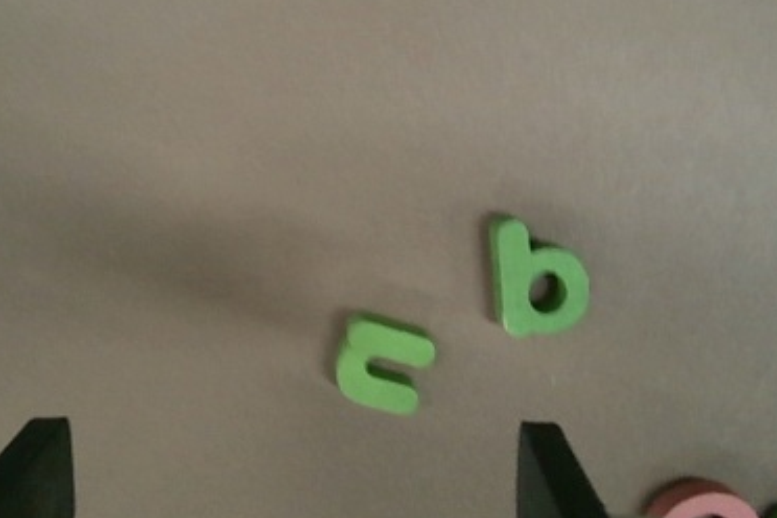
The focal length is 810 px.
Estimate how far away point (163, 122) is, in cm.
21.0
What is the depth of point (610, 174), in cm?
21.9
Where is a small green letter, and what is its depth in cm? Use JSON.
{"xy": [527, 262], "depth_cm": 21.4}
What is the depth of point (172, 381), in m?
0.222
